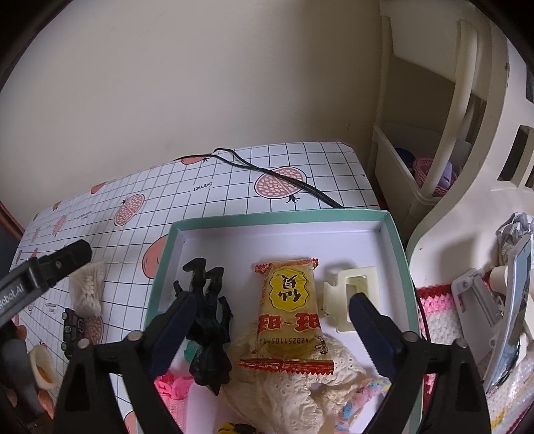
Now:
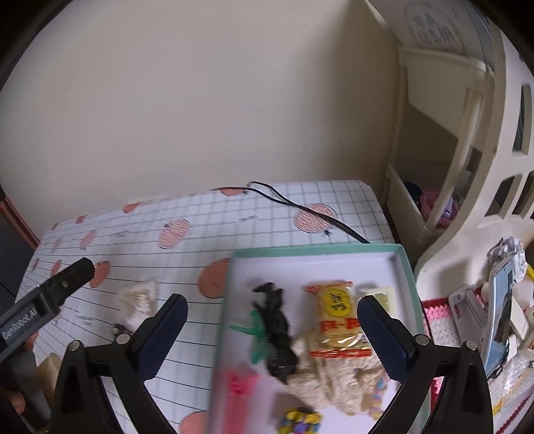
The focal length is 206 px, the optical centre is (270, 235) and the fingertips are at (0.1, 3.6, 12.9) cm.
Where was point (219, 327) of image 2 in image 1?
[147, 313]
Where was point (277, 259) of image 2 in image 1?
[224, 230]
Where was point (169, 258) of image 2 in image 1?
[120, 236]
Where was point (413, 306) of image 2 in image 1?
[404, 295]
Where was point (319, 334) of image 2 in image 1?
[257, 334]
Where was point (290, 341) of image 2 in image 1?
[226, 339]
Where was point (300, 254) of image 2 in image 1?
[254, 223]
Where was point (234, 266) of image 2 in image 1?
[171, 240]
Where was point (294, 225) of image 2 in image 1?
[254, 190]
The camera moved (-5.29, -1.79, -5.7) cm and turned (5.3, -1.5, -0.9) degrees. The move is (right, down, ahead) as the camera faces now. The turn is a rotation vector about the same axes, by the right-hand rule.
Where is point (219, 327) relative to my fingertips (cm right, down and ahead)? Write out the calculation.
Match in image 1: (147, 313)
Lens distortion: too large to triangulate
Estimated depth ≈ 22.2 cm
Right of the camera ≈ -6.1 cm
Down from the camera ≈ 11.0 cm
From the fingertips = (right, down, depth) − fingertips = (-6.1, 11.0, 22.2) − (0.1, 3.6, 12.9) = (-6.2, 7.4, 9.3) cm
Would closing now pinch that exact spot? no
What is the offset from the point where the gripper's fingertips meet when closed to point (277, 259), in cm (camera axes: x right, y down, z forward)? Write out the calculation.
Match in image 1: (224, 230)
Lens distortion: small
With the camera's turn undone = (224, 230) rotated by (-5.3, 1.5, 0.9) degrees = (229, 248)
Parallax in x = 229 − 277 = -48 px
Pixels from centre = 229 − 270 = -41 px
Depth = (focal length × move right − pixels from centre × move ahead) ÷ parallax = (206 × (-5.29) − (-41) × (-5.7)) ÷ (-48) = (-1089.74 − 233.7) ÷ (-48) = -1323.44 ÷ (-48) = 27.6 cm
Right of the camera = (x − centre x) × depth ÷ focal length = (277 − 270) × 27.6 ÷ 206 = 0.9 cm
Down from the camera = (y − centre y) × depth ÷ focal length = (259 − 235) × 27.6 ÷ 206 = 3.2 cm
From the fingertips = (right, down, depth) − fingertips = (0.9, 3.2, 27.6) − (0.1, 3.6, 12.9) = (0.8, -0.4, 14.7) cm
Would closing now pinch that exact spot? no
